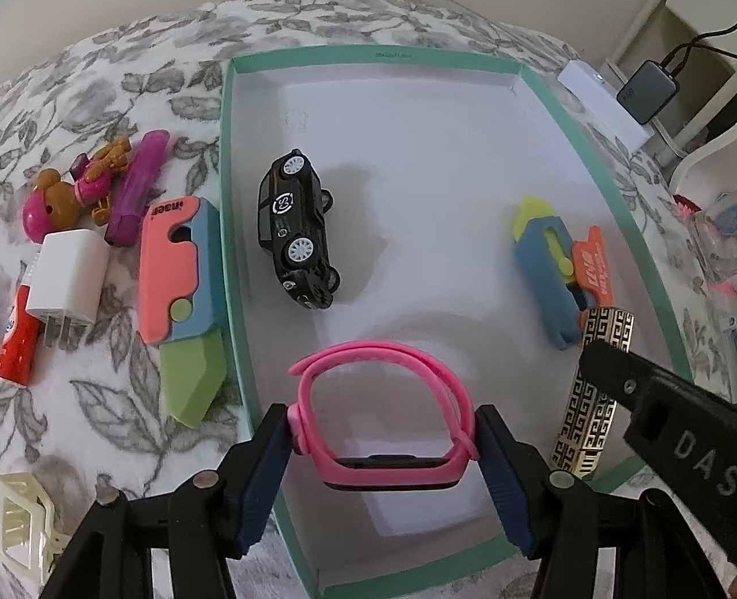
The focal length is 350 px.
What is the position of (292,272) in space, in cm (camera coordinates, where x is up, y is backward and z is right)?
(1.0, -12.6, -2.8)

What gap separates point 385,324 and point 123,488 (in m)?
0.146

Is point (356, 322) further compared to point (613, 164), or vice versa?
point (613, 164)

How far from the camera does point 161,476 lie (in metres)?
0.120

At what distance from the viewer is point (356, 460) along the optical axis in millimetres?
106

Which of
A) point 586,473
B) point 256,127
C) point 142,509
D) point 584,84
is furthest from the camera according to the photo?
point 584,84

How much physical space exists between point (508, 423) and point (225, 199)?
16.2 centimetres

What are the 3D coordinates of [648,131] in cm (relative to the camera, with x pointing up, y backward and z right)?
(18.0, -24.4, 28.3)

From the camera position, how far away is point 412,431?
14.0 cm

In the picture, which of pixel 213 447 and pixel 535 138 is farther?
pixel 535 138

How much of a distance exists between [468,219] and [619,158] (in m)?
0.212

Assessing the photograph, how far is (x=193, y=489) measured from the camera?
0.221 feet

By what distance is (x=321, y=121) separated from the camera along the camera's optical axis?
7.80 inches

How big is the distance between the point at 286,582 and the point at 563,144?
1.040ft

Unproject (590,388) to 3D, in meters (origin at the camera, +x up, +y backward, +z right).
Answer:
(-0.037, -0.127, 0.096)

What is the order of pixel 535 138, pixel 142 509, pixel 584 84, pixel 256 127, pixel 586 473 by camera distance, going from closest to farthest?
pixel 142 509
pixel 586 473
pixel 256 127
pixel 535 138
pixel 584 84

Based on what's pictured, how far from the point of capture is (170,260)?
5.34 inches

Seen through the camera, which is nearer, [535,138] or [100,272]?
[100,272]

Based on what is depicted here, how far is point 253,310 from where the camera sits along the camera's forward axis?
0.500 ft

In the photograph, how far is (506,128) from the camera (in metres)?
0.222

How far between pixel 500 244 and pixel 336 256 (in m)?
0.089

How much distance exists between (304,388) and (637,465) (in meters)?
0.177

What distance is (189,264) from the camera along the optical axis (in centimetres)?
13.7
